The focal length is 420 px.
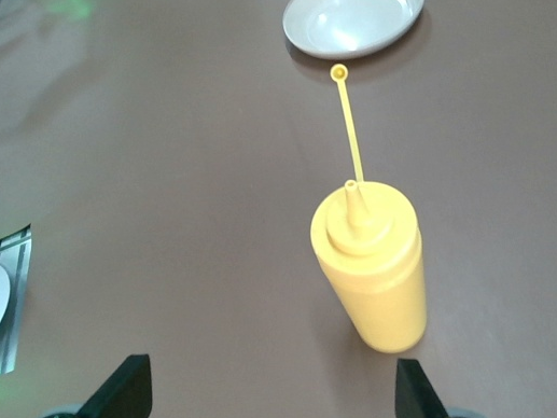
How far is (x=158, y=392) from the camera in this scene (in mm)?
393

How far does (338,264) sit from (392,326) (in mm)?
94

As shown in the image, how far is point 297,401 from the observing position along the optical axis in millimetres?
347

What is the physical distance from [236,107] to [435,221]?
31.8 centimetres

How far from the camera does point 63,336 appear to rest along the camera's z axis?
0.466 m

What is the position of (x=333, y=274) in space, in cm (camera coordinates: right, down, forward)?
(3.1, 3.6, 22.9)

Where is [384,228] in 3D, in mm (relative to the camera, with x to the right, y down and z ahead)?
(55, 10, 213)

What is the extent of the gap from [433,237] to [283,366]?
0.595 ft

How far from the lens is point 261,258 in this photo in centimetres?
43.5

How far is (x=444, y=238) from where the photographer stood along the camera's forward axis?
1.243 ft

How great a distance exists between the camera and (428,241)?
1.255 feet

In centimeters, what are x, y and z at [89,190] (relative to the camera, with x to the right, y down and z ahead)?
(-25.6, -2.5, 58.3)

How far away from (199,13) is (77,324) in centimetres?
55.4

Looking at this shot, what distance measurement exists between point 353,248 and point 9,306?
483mm

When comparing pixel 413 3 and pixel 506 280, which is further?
pixel 413 3

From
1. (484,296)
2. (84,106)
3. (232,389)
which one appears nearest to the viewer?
(484,296)

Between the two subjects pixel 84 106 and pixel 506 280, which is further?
pixel 84 106

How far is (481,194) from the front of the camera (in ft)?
1.279

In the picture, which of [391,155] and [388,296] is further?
[391,155]

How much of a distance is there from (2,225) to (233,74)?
0.388 m

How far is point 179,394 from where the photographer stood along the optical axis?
0.385 metres

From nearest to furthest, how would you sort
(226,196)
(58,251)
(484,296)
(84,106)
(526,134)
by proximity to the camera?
(484,296), (526,134), (226,196), (58,251), (84,106)

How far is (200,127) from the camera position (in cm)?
57.8
